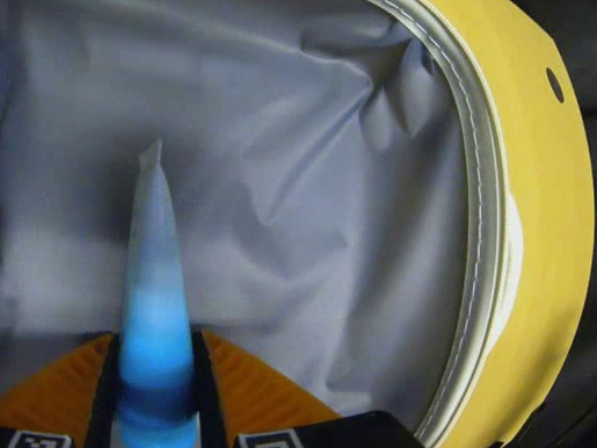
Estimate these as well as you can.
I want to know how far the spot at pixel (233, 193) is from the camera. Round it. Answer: 16 cm
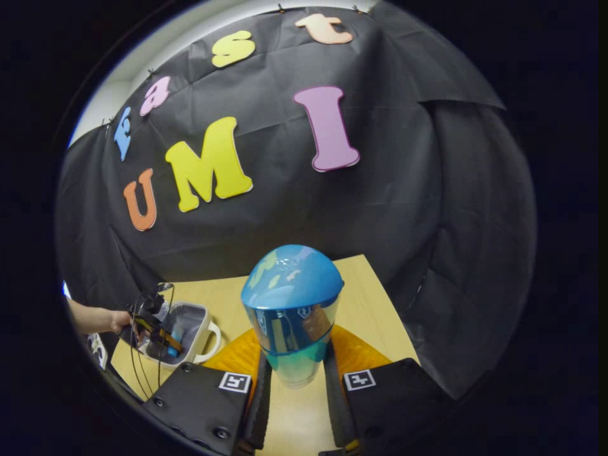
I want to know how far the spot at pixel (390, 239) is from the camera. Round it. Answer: 80 cm
